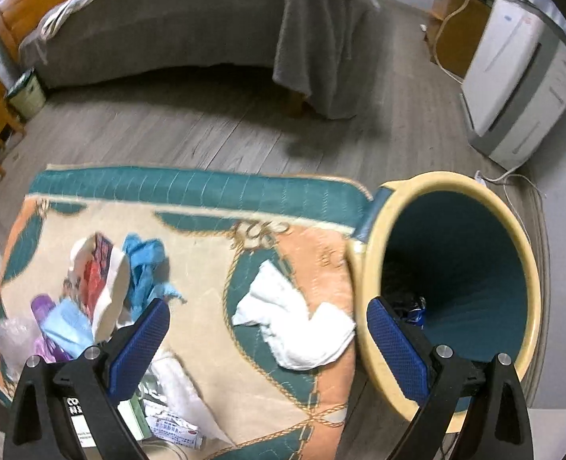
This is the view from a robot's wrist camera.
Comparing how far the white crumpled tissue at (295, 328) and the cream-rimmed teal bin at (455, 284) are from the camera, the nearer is the white crumpled tissue.
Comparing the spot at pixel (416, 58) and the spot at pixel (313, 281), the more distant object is the spot at pixel (416, 58).
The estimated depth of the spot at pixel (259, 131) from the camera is 59.7 cm.
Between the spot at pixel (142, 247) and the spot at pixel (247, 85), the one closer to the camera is the spot at pixel (142, 247).
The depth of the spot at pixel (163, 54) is 52.1 cm.
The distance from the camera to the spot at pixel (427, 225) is 27.7 cm.
